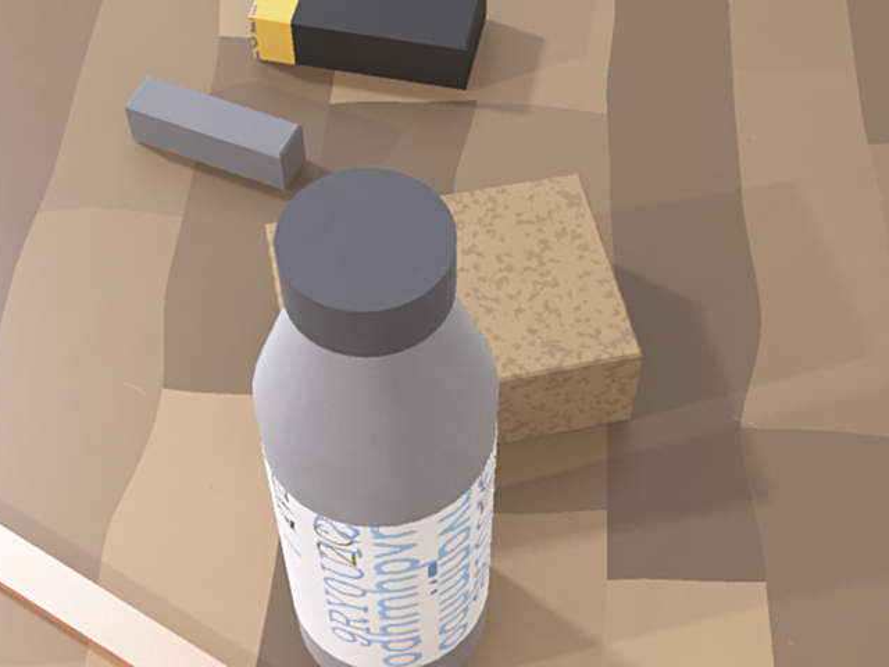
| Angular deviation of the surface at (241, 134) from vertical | 89 deg |
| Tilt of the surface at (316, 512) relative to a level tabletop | 89 deg |
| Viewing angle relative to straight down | 35 deg |
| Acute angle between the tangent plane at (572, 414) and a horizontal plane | 90 deg |
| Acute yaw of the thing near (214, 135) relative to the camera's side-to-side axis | 23 deg |
